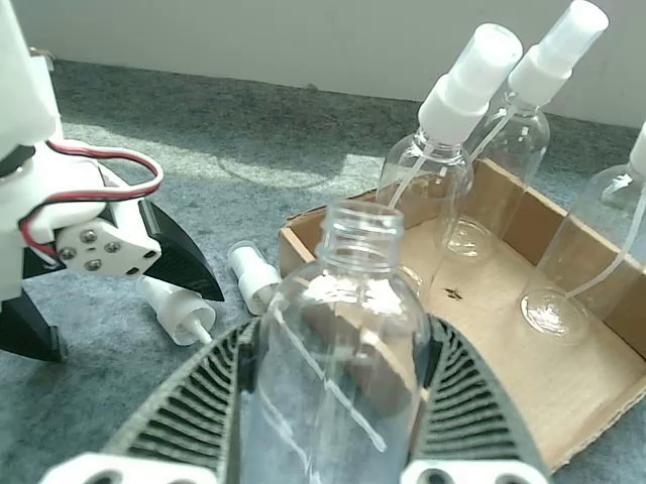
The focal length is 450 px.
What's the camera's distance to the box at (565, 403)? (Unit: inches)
8.6 inches
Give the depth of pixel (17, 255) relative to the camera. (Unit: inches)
6.0 inches
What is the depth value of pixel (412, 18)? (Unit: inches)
15.2 inches
